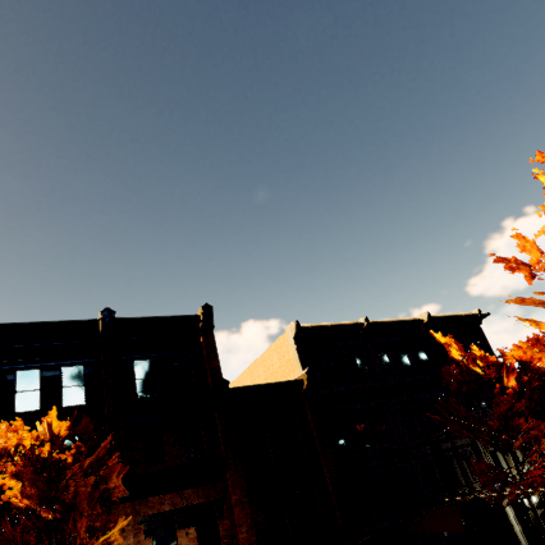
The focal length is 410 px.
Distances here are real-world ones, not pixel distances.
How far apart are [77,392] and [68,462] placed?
5494 mm

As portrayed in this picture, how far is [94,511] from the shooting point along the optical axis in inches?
491

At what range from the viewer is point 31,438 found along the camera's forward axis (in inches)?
427

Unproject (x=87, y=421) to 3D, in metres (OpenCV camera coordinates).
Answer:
(-6.96, 5.65, 14.45)

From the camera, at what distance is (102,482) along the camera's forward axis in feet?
41.2

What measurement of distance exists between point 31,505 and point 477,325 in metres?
29.4

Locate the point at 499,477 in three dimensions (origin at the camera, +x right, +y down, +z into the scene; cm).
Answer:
(1154, 1071, 2173)

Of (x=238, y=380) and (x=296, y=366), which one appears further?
(x=238, y=380)

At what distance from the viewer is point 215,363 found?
66.6 ft

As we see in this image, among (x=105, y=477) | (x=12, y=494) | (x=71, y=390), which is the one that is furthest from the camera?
(x=71, y=390)

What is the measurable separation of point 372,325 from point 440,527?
11285 mm

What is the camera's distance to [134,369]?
18794mm

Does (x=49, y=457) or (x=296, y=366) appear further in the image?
(x=296, y=366)

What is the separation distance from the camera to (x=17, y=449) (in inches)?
434

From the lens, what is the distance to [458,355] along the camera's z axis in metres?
22.4

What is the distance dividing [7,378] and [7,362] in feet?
2.13

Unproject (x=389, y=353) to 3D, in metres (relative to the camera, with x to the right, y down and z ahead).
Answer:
(7.28, 5.33, 26.57)

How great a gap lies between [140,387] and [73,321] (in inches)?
170

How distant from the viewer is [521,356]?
8542mm

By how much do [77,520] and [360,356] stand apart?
1814 centimetres

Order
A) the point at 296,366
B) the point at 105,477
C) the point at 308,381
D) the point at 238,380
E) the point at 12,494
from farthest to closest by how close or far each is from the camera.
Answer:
the point at 238,380, the point at 296,366, the point at 308,381, the point at 105,477, the point at 12,494

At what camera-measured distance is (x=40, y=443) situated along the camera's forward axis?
1111cm

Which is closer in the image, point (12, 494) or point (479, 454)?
point (12, 494)
